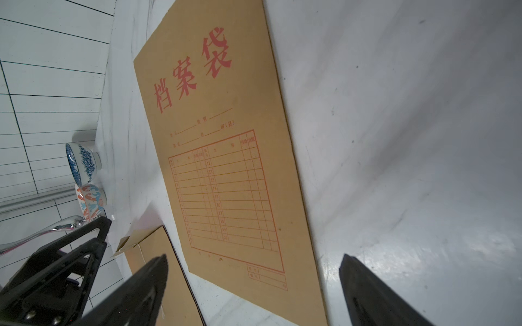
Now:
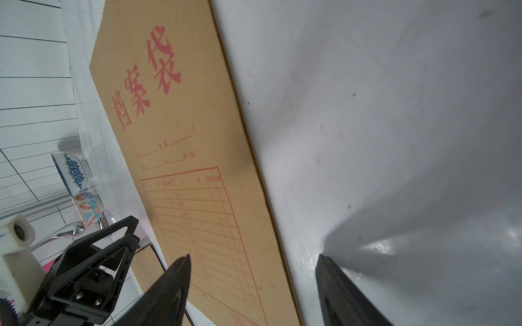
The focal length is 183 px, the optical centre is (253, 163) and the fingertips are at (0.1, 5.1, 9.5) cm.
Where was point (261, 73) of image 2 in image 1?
[296, 57]
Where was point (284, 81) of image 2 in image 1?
[312, 62]
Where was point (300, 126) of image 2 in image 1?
[321, 91]
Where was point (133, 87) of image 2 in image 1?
[182, 74]
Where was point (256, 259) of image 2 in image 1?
[279, 203]
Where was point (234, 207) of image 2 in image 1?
[264, 161]
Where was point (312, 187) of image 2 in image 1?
[328, 133]
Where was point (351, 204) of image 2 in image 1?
[355, 140]
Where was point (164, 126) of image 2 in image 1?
[207, 103]
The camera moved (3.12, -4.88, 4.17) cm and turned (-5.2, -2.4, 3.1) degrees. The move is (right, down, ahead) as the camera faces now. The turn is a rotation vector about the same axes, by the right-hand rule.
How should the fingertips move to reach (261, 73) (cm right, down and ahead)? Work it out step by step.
In image 1: (296, 57)
Lens distortion: small, but non-square pixels can throw off triangulation
Depth ~ 8.9 cm
Right of the camera ~ 0.4 cm
Down from the camera ~ -4.1 cm
From the fingertips = (right, down, depth) - fingertips = (0.4, -4.1, 8.9) - (0.1, 5.1, 9.5) = (0.3, -9.2, -0.6) cm
Would closing now pinch that exact spot? no
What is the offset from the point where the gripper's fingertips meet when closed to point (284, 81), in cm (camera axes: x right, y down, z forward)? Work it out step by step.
In image 1: (312, 62)
Lens distortion: small, but non-square pixels can throw off triangulation
Depth ~ 8.3 cm
Right of the camera ~ 1.4 cm
Down from the camera ~ -3.5 cm
From the fingertips = (right, down, depth) - fingertips = (1.4, -3.5, 8.3) - (0.1, 5.1, 9.5) = (1.3, -8.6, -1.2) cm
Would closing now pinch that exact spot? no
